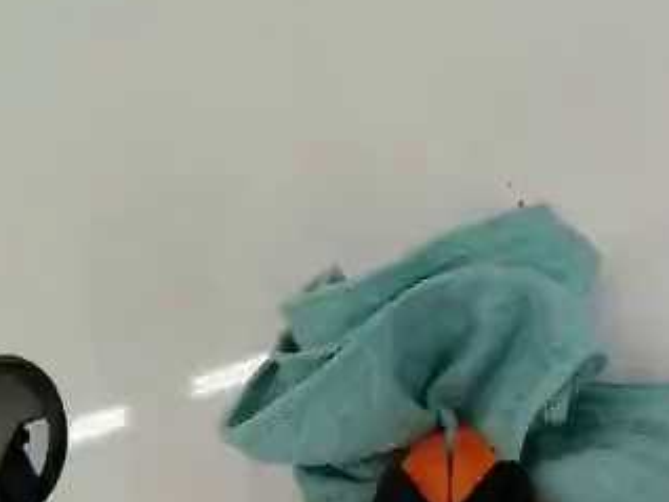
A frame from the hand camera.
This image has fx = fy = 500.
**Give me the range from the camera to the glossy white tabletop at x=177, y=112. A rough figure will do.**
Maybe 29 centimeters.

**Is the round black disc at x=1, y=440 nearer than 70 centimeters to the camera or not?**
Yes.

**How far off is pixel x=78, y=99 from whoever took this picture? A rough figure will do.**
Looks like 32 centimeters.

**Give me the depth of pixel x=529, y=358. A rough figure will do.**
Around 15 centimeters.

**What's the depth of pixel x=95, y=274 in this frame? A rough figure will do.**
I'd say 29 centimeters.

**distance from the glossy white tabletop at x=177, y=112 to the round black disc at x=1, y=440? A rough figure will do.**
Estimated: 19 centimeters.

